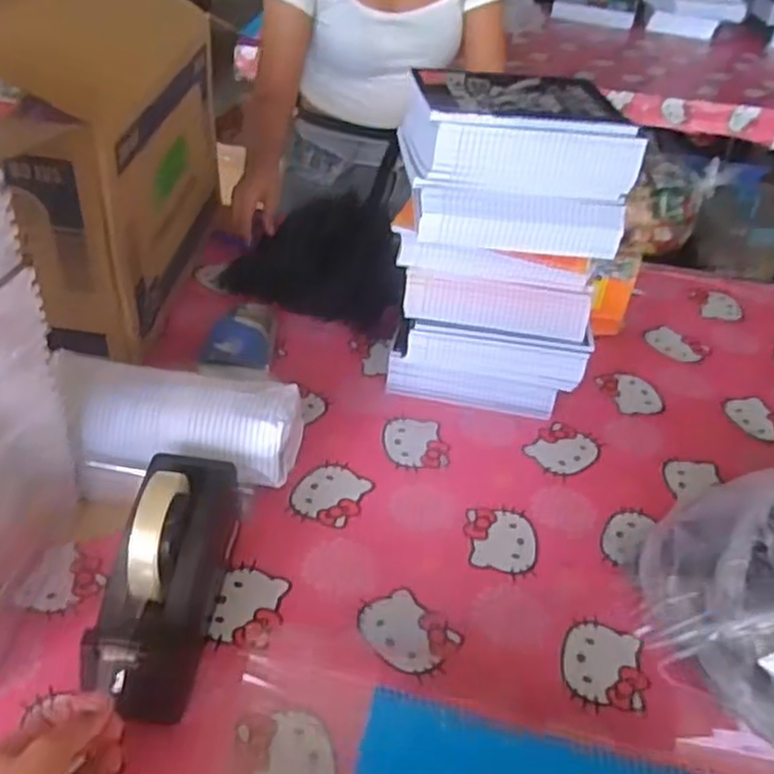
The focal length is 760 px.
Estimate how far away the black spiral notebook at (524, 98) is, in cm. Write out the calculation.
Endpoints: (413, 100), (626, 118)
Real size ≈ 21.7 cm
Size in the image = √((626 − 413)² + (118 − 100)²) = 214 px
Depth = focal length × real size ÷ size in the image = 760 × 21.7 ÷ 214 = 77.1 cm
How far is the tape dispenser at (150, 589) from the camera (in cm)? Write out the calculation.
Endpoints: (196, 457), (122, 716)
Real size ≈ 22.0 cm
Size in the image = √((196 − 122)² + (716 − 457)²) = 269 px
Depth = focal length × real size ÷ size in the image = 760 × 22.0 ÷ 269 = 62.2 cm
